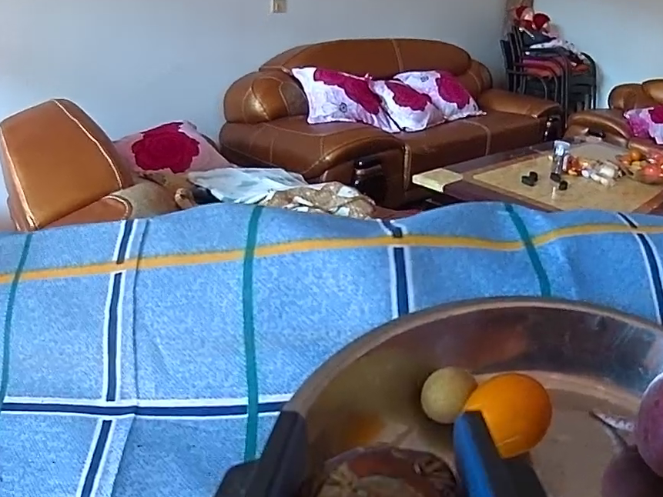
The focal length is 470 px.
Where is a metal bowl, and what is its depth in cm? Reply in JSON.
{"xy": [595, 358], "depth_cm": 23.1}
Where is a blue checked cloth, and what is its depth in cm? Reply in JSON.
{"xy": [35, 385], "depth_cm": 21.4}
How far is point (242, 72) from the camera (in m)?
2.338
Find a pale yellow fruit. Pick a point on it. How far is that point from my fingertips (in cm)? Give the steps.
Where the fingertips would meet: at (378, 428), depth ≈ 13.1 cm
Pale yellow fruit: at (446, 392), depth ≈ 20.7 cm
Ahead = object depth − fingertip depth = 20.7 − 13.1 = 7.6 cm
Right of the fingertips ≈ 3.0 cm
Down from the fingertips ≈ 0.4 cm
Straight-line distance = √(ahead² + right² + down²) = √(7.6² + 3.0² + 0.4²) = 8.2 cm
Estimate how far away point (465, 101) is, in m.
2.738
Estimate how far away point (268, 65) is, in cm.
237.6
